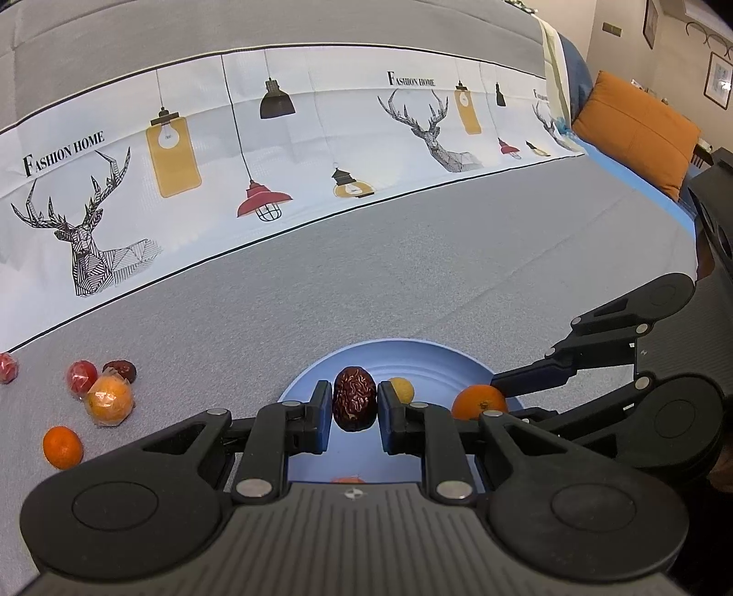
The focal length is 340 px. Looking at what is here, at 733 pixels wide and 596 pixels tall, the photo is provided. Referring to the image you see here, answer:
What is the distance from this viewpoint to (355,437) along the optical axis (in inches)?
9.47

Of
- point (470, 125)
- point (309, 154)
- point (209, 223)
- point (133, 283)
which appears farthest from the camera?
point (470, 125)

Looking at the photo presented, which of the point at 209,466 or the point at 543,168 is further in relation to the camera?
the point at 543,168

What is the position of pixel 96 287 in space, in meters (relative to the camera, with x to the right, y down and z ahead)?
(-0.310, -0.023, 0.320)

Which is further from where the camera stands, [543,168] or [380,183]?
[543,168]

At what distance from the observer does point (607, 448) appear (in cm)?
9.7

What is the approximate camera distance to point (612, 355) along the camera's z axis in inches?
5.78

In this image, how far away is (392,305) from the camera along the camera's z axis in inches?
13.51

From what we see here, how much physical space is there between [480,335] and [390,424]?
0.796 feet

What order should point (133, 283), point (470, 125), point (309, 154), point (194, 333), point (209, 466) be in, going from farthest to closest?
point (470, 125) > point (309, 154) > point (133, 283) > point (194, 333) > point (209, 466)

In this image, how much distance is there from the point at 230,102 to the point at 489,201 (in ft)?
1.441

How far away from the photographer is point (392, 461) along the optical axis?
22.9cm

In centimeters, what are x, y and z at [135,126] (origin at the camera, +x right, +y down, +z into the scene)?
(-30.2, -24.6, 34.4)

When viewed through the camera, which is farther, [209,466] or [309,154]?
[309,154]

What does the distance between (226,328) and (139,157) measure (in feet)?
0.939

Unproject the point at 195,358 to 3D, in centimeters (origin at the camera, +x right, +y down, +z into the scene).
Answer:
(-14.4, 4.6, 27.9)

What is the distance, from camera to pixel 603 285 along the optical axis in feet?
1.284

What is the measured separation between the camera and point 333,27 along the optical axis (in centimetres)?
43.5

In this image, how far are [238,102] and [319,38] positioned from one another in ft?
0.606

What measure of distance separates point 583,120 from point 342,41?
112.4cm

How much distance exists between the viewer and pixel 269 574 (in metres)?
0.037

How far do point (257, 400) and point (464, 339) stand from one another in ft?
0.647

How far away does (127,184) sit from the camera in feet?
1.179
